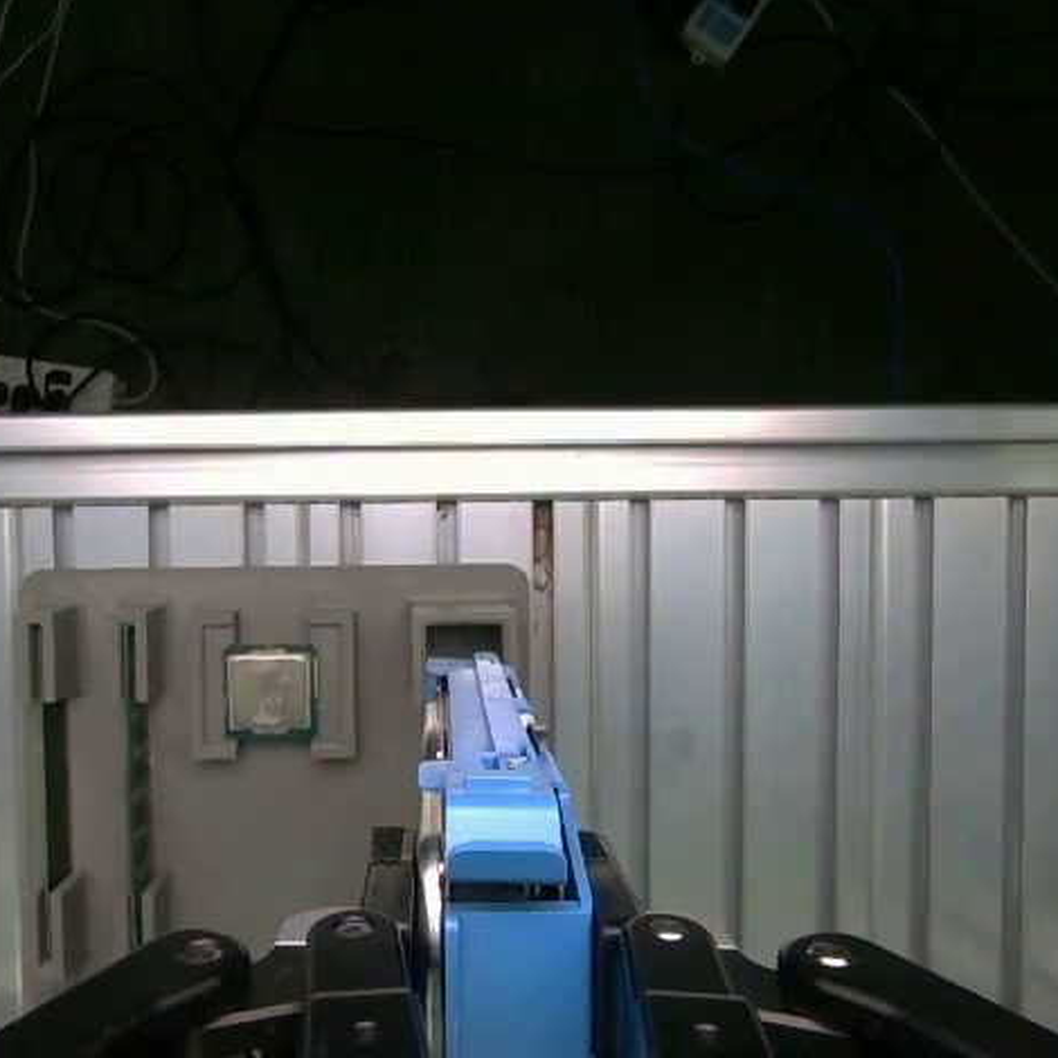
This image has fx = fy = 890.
Any idea how wide the processor chip is, in m?
0.037 m.
Judging from the image, how far is the processor chip at column 269, row 694 from the disk at column 496, row 847, in m?
0.235 m.
Which is the more faraway one, the disk or the grey parts fixture?
The grey parts fixture.
